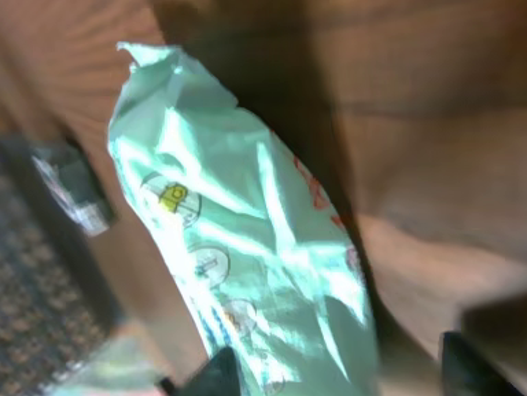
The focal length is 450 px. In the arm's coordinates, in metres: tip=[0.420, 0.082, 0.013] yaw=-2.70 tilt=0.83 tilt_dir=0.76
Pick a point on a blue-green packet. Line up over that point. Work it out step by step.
Blue-green packet: pixel (224, 195)
Going straight down, the gripper lands at: (403, 306)
Offset right in the picture ≈ -0.033 m
Offset up in the picture ≈ 0.029 m
Picture right, in the arm's axes = (cos(yaw), sin(yaw)) = (cos(-2.70), sin(-2.70)) = (-0.904, -0.427)
Picture up, in the arm's axes = (-sin(yaw), cos(yaw)) = (0.427, -0.904)
Move = offset right × picture right + offset up × picture up = -0.033 × (-0.904, -0.427) + 0.029 × (0.427, -0.904) = (0.042, -0.012) m
Target = tip + move = (0.420, 0.082) + (0.042, -0.012) = (0.462, 0.070) m
Length of the move = √(0.042² + (-0.012)²) = 0.044 m
Lined up to begin with (within 0.02 m)? 0.044 ≥ 0.02, so no
